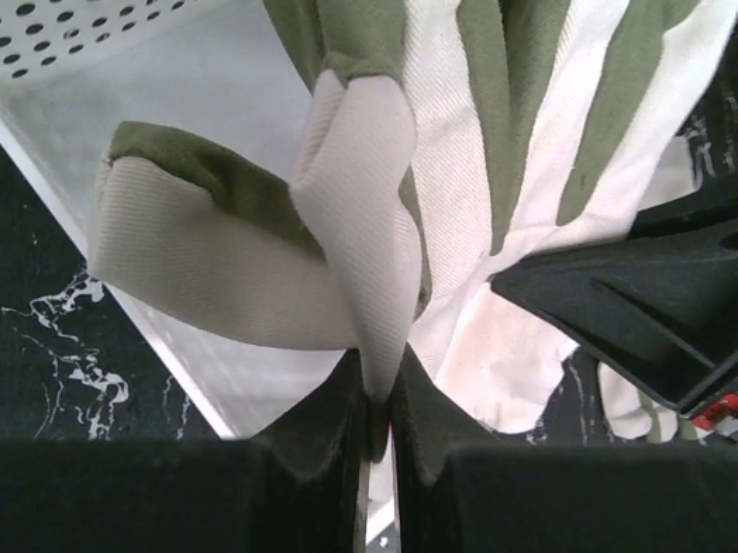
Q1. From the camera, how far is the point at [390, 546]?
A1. 14.3 in.

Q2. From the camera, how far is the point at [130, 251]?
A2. 4.6 in.

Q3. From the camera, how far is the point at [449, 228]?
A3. 5.1 in.

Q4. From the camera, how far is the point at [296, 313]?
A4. 5.3 in.

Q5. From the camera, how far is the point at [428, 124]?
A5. 4.4 in.

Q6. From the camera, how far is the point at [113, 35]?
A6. 11.6 in.

